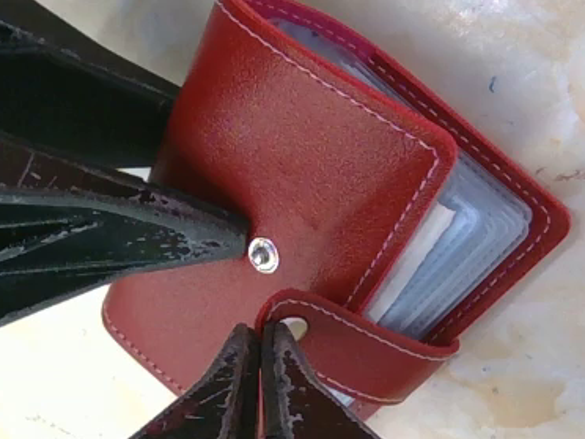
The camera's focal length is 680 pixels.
Operator: How far back from the lens is the spot at pixel x=274, y=2?
Robot: Around 14.4 cm.
Operator: Camera distance of the spot at pixel x=71, y=195?
Robot: Looks like 12.9 cm.
Operator: Determine the distance from the spot at pixel x=242, y=148 to the spot at pixel x=206, y=298.
Robot: It's about 4.3 cm.
Operator: Check: the spot at pixel x=351, y=184 nearer than 7 cm to camera? Yes or no?
Robot: no
Operator: Check: the spot at pixel x=242, y=148 nearer than 7 cm to camera? Yes or no?
Robot: no
Operator: Between the spot at pixel x=562, y=52 and the spot at pixel x=206, y=298, which is nearer the lens?
Robot: That's the spot at pixel x=562, y=52.
